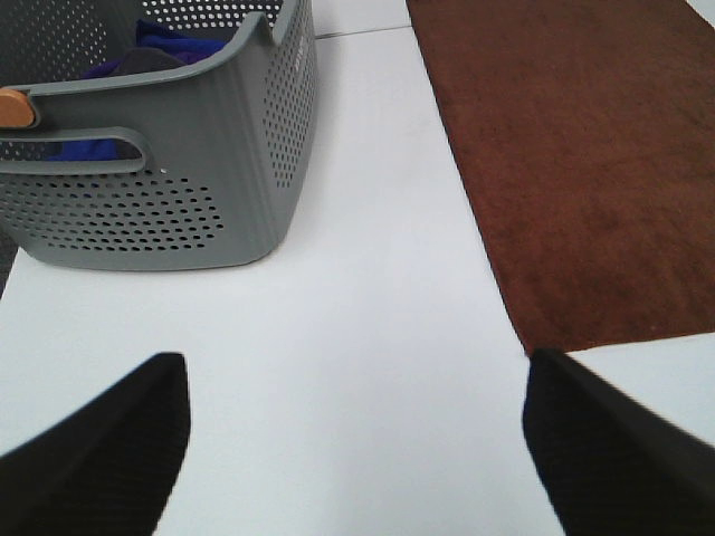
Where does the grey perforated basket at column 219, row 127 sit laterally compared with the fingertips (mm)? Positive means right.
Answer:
-83
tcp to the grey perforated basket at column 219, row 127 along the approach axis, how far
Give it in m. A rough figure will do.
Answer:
0.25
